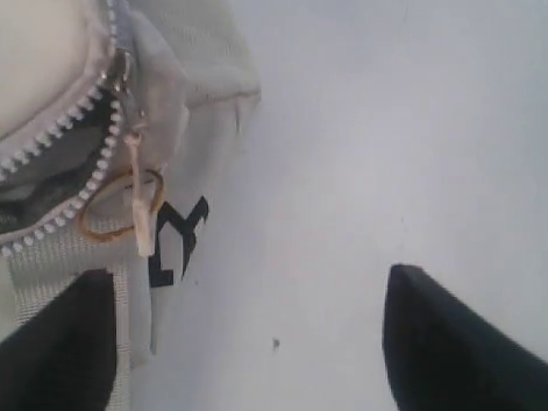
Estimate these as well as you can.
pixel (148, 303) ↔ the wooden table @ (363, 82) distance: Not in the image
